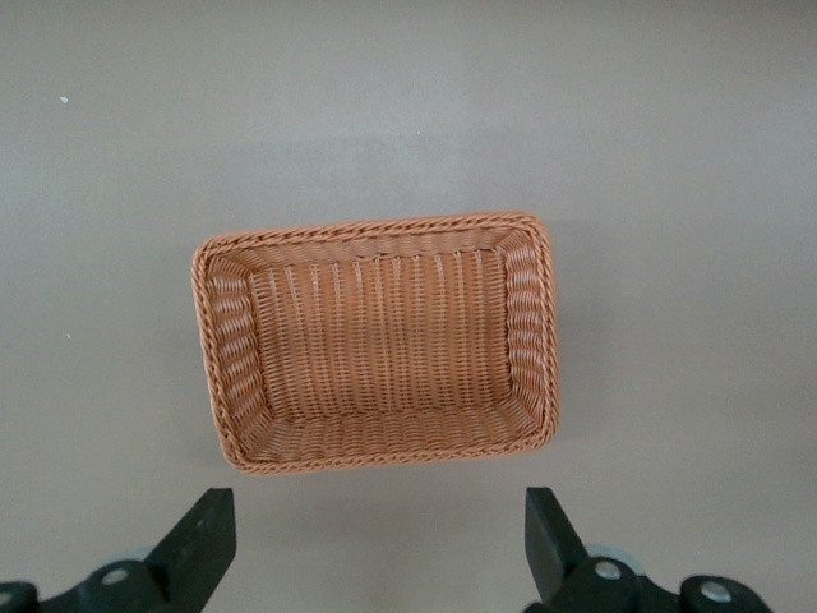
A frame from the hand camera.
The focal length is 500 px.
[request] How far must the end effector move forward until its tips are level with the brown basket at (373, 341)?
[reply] About 37.4 cm.
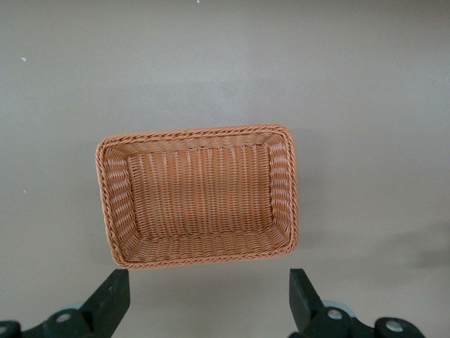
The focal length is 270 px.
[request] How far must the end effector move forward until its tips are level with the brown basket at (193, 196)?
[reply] About 37.2 cm.
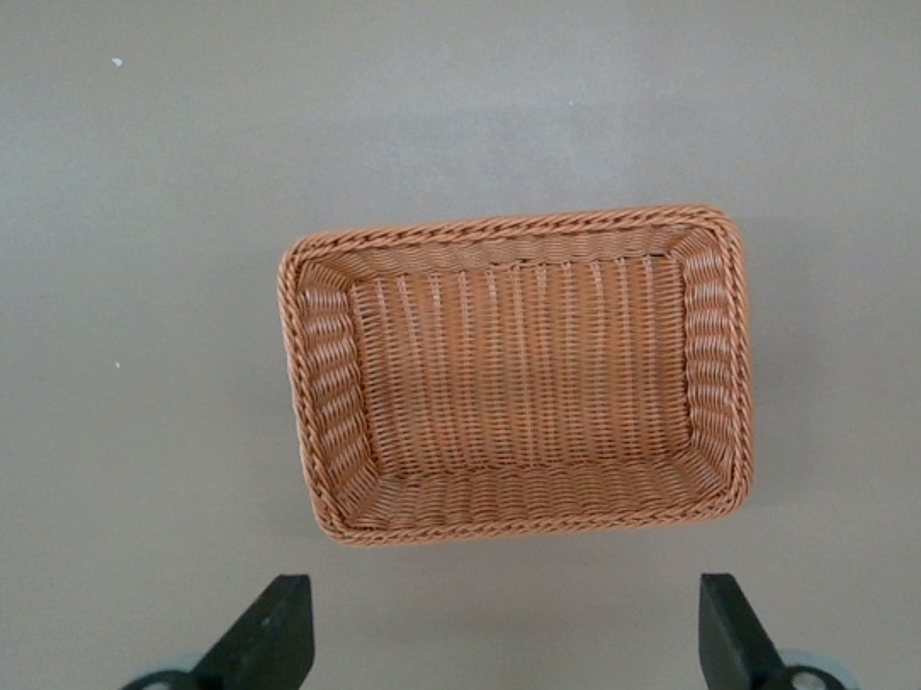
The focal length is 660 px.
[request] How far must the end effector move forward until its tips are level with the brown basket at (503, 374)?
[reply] About 38.8 cm.
